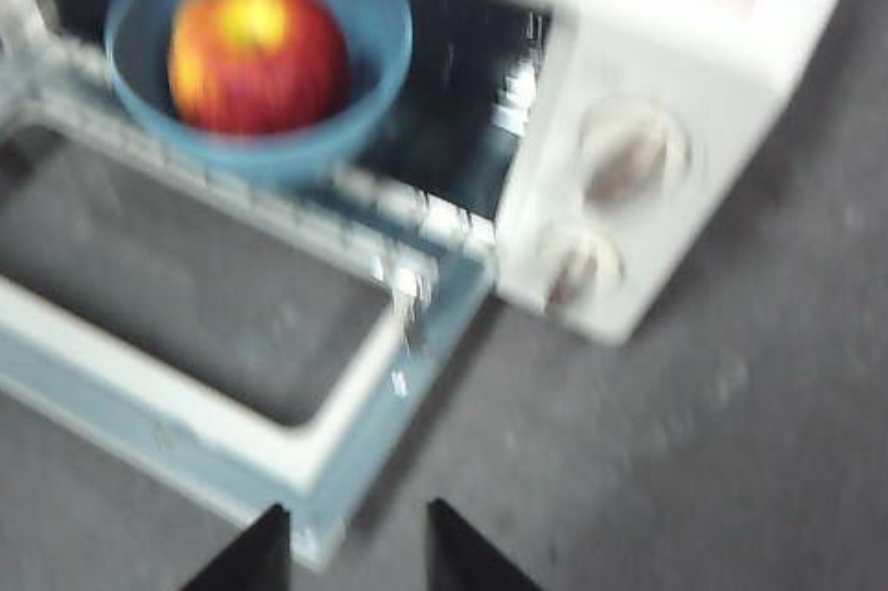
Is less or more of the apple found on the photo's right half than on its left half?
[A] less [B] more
[A]
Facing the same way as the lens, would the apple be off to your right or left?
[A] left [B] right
[A]
